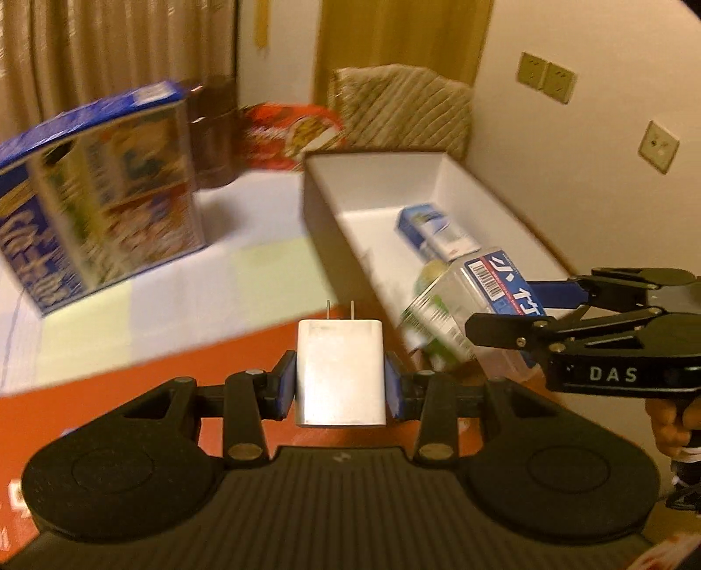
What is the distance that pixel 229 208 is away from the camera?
500 mm

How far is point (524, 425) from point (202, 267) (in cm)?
41.9

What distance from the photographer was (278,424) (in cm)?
28.6

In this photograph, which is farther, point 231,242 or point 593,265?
point 593,265

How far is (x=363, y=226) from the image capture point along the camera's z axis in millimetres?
503

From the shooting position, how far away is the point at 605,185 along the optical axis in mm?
553

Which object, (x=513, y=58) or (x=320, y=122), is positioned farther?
(x=513, y=58)

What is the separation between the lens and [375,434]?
287 millimetres

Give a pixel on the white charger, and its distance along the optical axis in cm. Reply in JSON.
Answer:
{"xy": [341, 373], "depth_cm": 13.5}

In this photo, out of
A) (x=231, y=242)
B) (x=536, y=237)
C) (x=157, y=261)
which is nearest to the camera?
(x=536, y=237)

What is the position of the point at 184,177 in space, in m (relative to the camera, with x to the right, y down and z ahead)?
(-0.185, -0.119, 0.341)

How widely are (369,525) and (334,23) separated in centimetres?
73.3

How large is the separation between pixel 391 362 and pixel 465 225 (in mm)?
417

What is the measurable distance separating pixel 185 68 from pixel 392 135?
3.171 ft

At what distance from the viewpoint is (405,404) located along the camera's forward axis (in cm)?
9.9

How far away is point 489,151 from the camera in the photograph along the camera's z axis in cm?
83.3

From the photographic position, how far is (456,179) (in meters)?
0.483

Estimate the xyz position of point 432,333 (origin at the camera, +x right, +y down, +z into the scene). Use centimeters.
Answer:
(9.2, 5.5, 32.2)
